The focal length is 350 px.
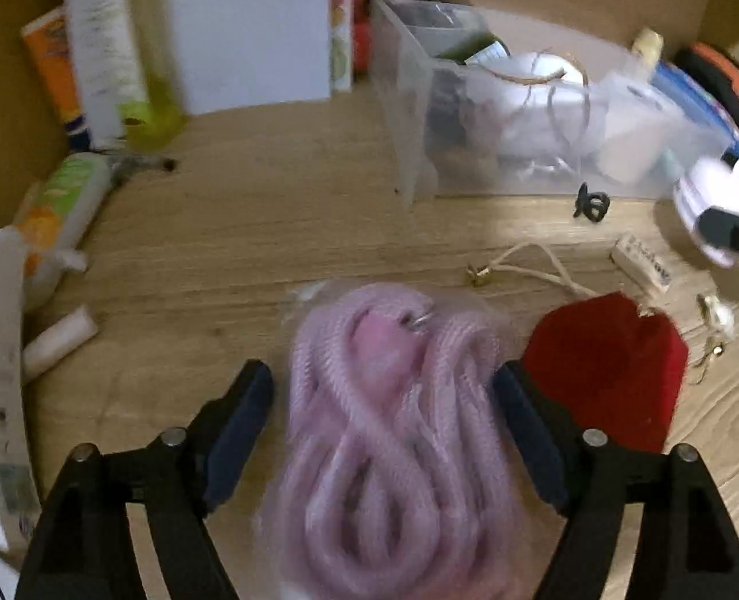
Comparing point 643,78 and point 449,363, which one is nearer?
point 449,363

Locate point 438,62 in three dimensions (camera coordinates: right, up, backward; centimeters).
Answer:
(2.5, 8.9, -11.0)

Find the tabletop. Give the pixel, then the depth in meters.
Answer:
[271,224], 0.166 meters

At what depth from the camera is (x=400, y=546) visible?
0.268 feet

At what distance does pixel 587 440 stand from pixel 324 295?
111mm

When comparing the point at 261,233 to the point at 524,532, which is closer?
the point at 524,532

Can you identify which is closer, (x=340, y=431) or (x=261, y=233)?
(x=340, y=431)

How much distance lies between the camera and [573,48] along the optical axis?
22.0 centimetres

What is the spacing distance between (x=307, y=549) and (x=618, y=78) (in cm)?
30.3

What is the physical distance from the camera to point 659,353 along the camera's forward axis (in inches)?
4.19

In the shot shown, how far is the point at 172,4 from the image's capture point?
152 mm

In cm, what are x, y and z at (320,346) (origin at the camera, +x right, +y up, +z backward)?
(-1.6, -1.5, -11.4)

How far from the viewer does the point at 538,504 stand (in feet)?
0.329

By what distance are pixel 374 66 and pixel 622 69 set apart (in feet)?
0.857

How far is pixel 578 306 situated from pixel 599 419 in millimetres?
51

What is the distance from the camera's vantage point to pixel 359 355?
113 mm

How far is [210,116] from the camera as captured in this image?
230 mm

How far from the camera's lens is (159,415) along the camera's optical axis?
115 mm
